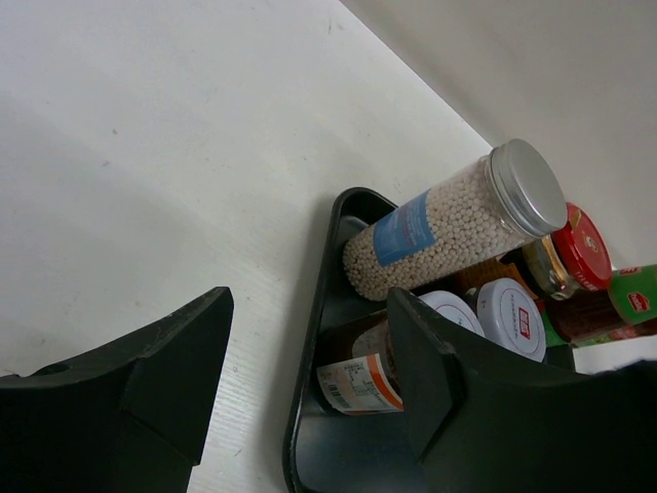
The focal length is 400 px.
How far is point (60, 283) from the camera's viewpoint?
0.661ft

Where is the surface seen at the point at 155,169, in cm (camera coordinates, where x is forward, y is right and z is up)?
(25.5, -10.6, 5.3)

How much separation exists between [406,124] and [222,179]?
0.852ft

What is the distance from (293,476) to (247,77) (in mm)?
296

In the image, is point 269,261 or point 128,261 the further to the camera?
point 269,261

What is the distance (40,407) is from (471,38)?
58.2 cm

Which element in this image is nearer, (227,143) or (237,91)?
(227,143)

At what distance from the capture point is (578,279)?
26.5 centimetres

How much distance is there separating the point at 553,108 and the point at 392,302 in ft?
1.800

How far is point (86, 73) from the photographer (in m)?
0.251

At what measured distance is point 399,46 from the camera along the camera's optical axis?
1.726ft

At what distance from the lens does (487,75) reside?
1.753 feet

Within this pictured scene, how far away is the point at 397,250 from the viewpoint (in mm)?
271

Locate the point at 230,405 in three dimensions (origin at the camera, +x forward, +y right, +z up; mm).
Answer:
(230, -52, -88)

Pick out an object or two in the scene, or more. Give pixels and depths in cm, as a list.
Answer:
- silver lid (528,188): 21.2 cm

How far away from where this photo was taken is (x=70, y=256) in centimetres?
20.9

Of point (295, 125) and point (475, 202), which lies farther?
point (295, 125)

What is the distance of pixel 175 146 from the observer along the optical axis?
26.9cm
